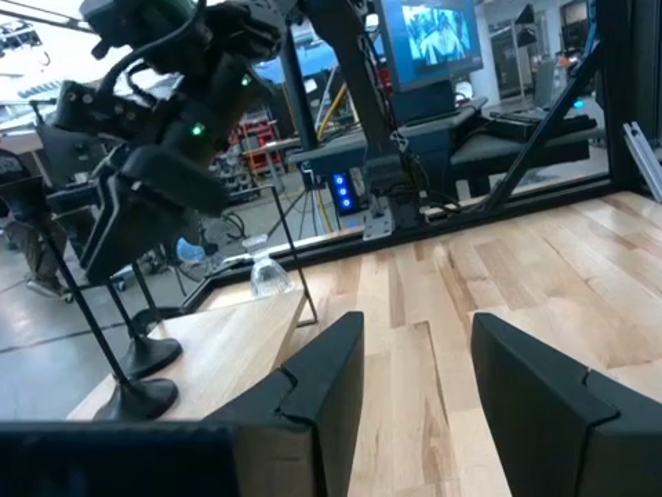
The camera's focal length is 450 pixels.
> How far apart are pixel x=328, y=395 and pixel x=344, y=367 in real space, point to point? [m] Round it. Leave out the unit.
0.01
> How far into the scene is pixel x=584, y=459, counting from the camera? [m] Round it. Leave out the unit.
0.06
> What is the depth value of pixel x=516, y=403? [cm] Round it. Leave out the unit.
8
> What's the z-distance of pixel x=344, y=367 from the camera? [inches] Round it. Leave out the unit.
3
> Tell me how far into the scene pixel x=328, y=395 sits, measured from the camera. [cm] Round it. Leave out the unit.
7
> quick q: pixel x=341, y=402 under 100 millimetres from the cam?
yep
